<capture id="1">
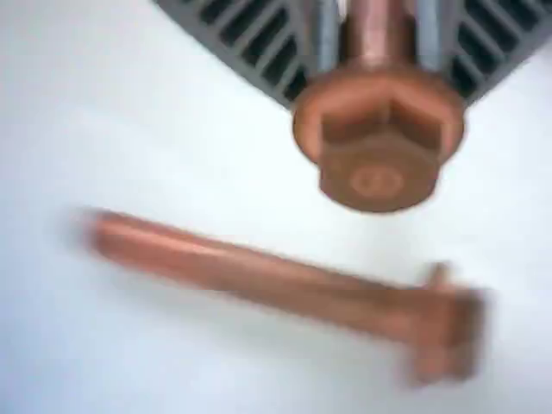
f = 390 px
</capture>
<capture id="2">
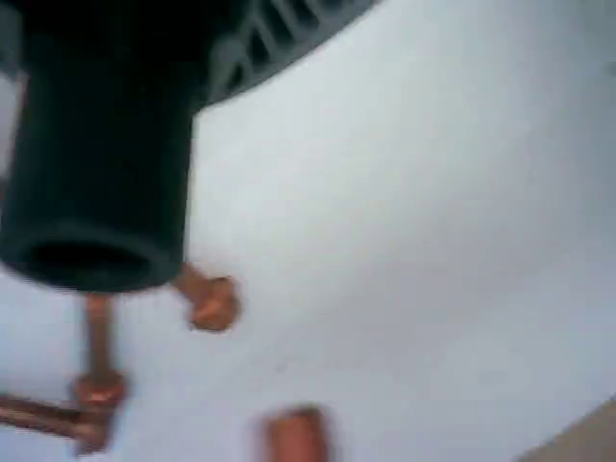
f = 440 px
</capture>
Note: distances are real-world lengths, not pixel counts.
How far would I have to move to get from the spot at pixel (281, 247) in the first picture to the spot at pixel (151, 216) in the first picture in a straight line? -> Roughly 5.8 cm.
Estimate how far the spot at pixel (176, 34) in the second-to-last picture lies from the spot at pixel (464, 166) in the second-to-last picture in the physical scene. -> Close to 12.0 cm.
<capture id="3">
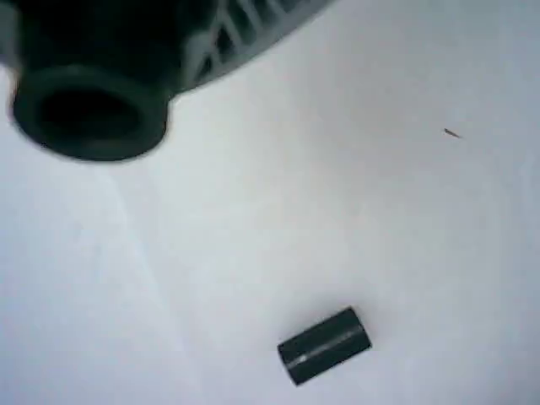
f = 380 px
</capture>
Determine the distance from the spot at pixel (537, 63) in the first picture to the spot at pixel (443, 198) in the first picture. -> approx 5.9 cm
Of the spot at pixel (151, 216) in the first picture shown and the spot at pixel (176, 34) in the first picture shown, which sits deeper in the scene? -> It would be the spot at pixel (151, 216) in the first picture shown.
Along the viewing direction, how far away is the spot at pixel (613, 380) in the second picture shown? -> The depth is 22.7 cm.
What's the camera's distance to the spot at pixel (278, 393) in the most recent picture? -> It's 25.1 cm away.
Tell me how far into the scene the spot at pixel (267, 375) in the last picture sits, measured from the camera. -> Somewhere near 25.5 cm.
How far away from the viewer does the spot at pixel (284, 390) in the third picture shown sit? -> The spot at pixel (284, 390) in the third picture shown sits about 25.1 cm away.
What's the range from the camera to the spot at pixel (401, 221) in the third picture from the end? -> That's 17.0 cm.
